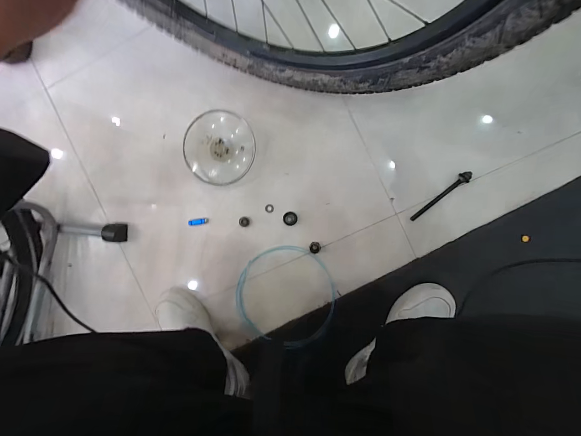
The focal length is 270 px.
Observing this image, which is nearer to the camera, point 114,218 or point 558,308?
point 558,308

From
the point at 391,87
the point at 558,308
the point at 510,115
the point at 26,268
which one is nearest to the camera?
the point at 558,308

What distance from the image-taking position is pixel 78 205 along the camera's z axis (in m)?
0.665

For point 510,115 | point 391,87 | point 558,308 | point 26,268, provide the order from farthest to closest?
point 26,268
point 510,115
point 391,87
point 558,308

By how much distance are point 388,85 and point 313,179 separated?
22.5 centimetres

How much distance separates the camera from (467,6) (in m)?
0.293

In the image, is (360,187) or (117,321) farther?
(117,321)

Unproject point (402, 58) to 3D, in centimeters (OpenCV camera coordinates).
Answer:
(15.8, -22.5, 38.6)

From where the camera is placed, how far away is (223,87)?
587 millimetres

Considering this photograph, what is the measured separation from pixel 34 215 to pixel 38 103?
0.898 feet

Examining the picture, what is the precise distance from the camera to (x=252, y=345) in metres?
0.608

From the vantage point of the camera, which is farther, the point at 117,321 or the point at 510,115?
the point at 117,321

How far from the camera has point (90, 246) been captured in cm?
66.4

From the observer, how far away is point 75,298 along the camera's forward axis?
2.188ft

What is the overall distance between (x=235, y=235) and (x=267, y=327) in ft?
0.716

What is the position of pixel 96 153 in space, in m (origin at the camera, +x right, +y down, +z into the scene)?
(-0.459, -0.154, 0.648)

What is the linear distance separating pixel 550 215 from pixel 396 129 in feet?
1.090

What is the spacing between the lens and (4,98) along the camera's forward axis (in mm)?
657

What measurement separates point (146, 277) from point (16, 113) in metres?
0.501

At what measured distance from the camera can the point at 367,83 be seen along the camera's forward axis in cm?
45.4

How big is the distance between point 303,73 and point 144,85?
37.8 centimetres

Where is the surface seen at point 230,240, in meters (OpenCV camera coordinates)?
(-0.135, 0.050, 0.613)

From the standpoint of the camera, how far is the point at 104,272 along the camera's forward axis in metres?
0.653
